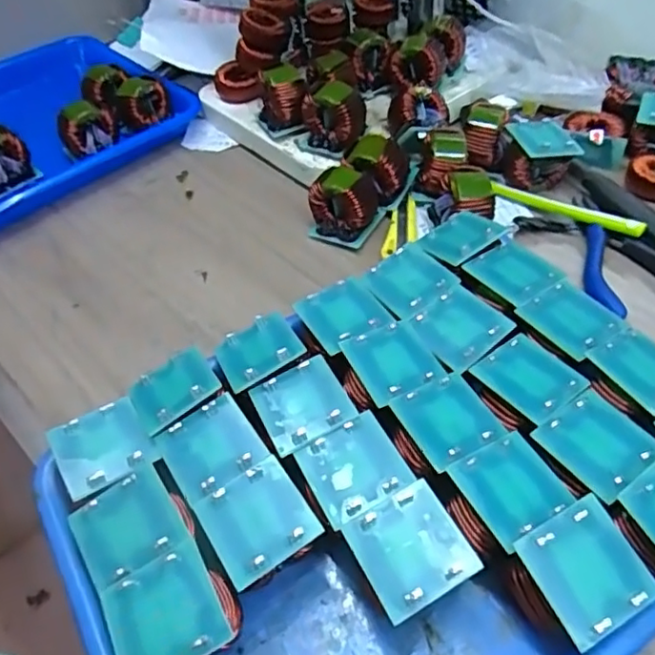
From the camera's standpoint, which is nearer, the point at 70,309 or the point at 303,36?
the point at 70,309

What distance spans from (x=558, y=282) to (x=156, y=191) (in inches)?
13.84

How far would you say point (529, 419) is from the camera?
306mm

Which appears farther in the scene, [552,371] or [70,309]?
[70,309]

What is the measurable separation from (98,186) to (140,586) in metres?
0.379

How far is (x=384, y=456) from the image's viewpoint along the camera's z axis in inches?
11.65

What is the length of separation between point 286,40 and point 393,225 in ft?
0.697

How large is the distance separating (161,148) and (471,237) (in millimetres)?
327

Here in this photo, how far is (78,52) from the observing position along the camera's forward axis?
676 millimetres

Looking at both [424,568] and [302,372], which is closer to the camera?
[424,568]

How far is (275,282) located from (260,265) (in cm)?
2.1

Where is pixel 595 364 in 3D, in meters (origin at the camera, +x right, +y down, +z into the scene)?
(0.142, 0.020, 0.321)

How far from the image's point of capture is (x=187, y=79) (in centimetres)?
63.1

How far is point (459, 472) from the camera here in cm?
28.6

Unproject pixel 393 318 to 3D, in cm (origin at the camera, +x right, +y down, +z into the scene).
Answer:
(3.9, -0.5, 35.7)

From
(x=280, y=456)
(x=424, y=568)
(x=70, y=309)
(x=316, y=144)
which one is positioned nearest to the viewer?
(x=424, y=568)

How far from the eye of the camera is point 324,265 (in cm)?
46.5

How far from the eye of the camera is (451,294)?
36.3 centimetres

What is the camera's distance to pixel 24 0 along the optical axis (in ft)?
2.717

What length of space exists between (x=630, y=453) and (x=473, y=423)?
2.94 inches

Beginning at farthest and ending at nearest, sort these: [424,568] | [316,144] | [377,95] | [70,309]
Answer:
1. [377,95]
2. [316,144]
3. [70,309]
4. [424,568]

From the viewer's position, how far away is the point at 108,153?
0.538 metres

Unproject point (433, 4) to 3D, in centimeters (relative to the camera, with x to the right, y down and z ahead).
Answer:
(10.7, -32.5, 60.7)
